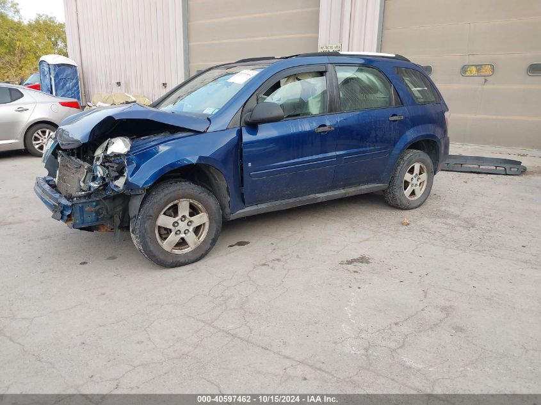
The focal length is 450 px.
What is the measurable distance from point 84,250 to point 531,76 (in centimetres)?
856

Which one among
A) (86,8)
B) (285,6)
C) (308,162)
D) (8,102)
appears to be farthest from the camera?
(86,8)

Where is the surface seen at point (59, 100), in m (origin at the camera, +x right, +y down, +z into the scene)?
(-4.27, -2.06, 9.04)

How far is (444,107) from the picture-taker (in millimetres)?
5629

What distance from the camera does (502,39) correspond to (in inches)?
345

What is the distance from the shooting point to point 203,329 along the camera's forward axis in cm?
296

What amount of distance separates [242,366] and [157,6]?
13845mm

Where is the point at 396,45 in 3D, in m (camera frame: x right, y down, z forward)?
(2.80, -3.48, 9.94)

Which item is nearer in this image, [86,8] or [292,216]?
[292,216]

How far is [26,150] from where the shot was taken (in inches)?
375

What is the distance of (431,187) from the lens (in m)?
5.98

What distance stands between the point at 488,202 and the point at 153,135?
4.36 meters

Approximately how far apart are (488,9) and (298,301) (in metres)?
8.19

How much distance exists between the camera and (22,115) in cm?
846

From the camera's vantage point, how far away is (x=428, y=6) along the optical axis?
9352 mm

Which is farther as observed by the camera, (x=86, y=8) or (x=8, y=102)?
(x=86, y=8)

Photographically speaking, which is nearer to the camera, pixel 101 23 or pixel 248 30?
pixel 248 30

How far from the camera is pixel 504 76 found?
349 inches

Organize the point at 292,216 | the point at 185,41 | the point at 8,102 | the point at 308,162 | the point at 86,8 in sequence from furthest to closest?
the point at 86,8 > the point at 185,41 > the point at 8,102 > the point at 292,216 > the point at 308,162

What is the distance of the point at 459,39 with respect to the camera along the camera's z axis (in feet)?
30.0

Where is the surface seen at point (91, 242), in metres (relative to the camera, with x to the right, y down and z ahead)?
(-1.80, 0.40, 4.50)

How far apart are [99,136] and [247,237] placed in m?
1.72

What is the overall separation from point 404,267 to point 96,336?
2517 mm
